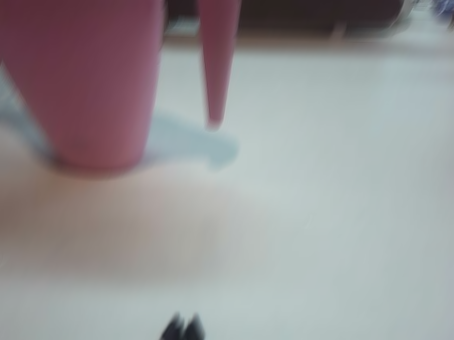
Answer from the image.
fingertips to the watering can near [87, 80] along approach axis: 19.2 cm
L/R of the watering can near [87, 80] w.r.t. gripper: left
